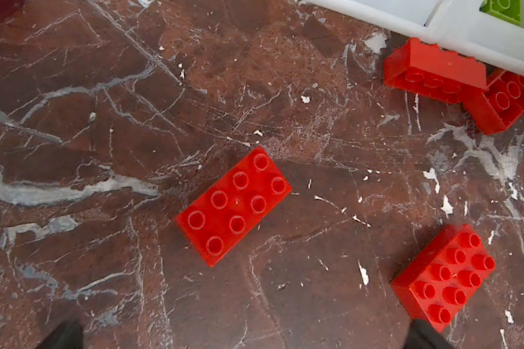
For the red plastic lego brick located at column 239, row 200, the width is three centimetres.
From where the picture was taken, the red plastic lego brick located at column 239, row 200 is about twenty-two centimetres away.
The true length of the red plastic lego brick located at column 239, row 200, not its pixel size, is six centimetres.
